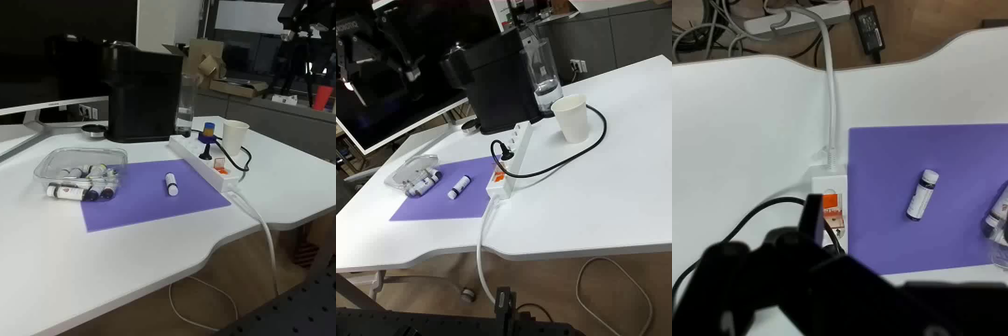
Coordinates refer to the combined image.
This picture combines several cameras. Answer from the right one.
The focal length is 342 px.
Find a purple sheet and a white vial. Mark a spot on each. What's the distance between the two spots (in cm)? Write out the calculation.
Purple sheet: pixel (953, 153), depth ≈ 51.3 cm
White vial: pixel (922, 195), depth ≈ 50.3 cm
Difference across the image ≈ 7.8 cm
Depth difference = 51.3 − 50.3 = 1.0 cm
Distance = √(difference across the image² + depth difference²) = √(7.8² + 1.0²) = 7.9 cm
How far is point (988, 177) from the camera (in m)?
0.539
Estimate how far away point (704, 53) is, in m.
1.170
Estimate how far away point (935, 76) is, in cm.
46.2
